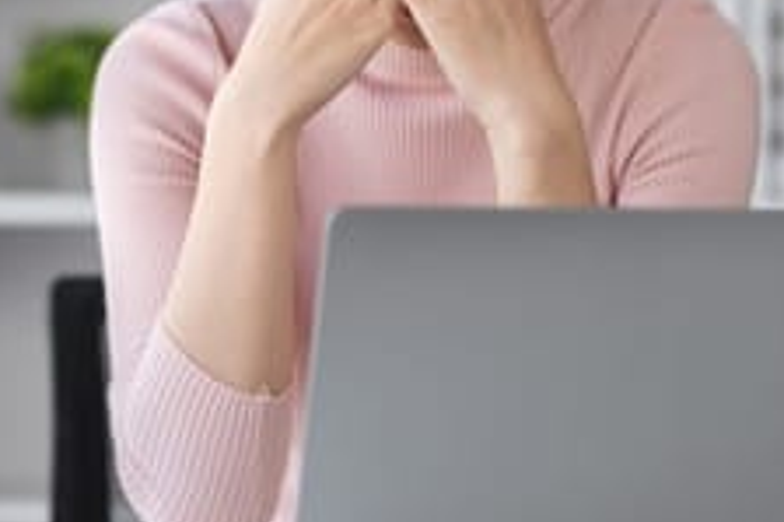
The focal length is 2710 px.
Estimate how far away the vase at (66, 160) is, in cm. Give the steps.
Endpoints: (65, 118), (70, 191)
True span ≈ 8.8 cm
Apparent span = √((70 − 65)² + (191 − 118)²) = 73 px
Depth = focal length × true span ÷ apparent span = 2710 × 8.8 ÷ 73 = 326.7 cm
